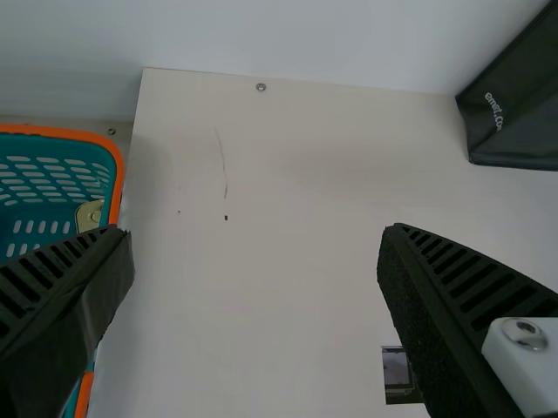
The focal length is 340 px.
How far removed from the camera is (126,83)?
0.517 m

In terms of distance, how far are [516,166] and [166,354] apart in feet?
1.809

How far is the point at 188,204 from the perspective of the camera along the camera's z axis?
0.427 metres

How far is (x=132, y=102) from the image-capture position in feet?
1.828

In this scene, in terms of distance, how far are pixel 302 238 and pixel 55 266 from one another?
0.355m

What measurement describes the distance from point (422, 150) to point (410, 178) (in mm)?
56

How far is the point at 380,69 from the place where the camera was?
50.0cm

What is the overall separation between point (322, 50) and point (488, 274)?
44.7cm

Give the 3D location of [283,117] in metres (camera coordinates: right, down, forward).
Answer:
(0.007, -0.125, 0.493)

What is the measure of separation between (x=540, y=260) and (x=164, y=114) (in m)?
0.561

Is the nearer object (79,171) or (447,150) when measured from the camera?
(79,171)

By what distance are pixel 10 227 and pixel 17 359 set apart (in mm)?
585

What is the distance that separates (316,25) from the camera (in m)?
0.429

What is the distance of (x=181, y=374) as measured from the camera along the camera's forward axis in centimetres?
35.8

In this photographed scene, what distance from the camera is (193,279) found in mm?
395

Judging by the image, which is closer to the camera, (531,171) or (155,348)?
(155,348)

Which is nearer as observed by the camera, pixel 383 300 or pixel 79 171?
pixel 383 300

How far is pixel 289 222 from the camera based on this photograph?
437 millimetres

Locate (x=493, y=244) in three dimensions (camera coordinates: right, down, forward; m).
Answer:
(0.298, 0.057, 0.468)

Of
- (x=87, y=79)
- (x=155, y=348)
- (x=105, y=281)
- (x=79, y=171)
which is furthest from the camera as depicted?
(x=87, y=79)

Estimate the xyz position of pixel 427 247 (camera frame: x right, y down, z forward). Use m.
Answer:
(0.043, 0.013, 0.098)

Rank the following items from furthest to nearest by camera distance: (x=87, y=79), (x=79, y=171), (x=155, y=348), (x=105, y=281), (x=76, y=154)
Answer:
1. (x=87, y=79)
2. (x=79, y=171)
3. (x=76, y=154)
4. (x=155, y=348)
5. (x=105, y=281)

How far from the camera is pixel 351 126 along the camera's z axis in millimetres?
504
